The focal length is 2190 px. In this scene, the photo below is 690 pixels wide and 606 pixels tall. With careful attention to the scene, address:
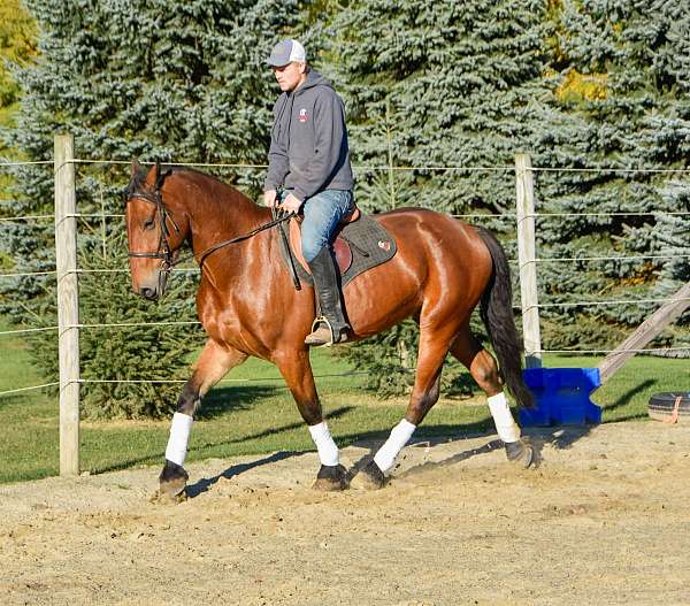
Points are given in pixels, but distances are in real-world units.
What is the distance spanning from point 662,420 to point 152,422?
6322mm

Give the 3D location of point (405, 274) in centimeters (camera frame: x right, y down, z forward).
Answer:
(42, -20, 1516)

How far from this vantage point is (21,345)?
5004 centimetres

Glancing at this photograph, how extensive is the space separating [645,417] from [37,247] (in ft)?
75.4

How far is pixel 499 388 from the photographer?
16.3 meters

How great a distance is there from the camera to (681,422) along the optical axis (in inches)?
796

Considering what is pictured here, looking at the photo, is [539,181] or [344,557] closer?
[344,557]

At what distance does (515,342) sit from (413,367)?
30.8ft

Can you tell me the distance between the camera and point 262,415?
24.9m

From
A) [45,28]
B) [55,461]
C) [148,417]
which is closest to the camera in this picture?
[55,461]

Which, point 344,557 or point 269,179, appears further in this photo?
point 269,179

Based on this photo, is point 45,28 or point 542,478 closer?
point 542,478

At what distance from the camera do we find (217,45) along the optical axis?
4658cm

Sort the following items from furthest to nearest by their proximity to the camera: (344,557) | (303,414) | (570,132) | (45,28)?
(45,28) > (570,132) > (303,414) > (344,557)

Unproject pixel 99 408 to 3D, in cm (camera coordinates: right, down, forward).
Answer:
(-271, 117, 2417)

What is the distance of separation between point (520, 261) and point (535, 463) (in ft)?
14.6

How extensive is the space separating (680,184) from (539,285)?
526 cm

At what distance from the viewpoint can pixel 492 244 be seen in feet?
53.5

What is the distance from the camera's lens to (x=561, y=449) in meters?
17.5

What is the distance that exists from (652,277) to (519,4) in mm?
7111

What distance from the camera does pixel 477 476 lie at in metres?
15.4

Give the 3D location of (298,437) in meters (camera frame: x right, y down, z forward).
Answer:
(-0.44, 1.27, 20.70)

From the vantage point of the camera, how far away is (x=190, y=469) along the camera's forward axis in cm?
1642
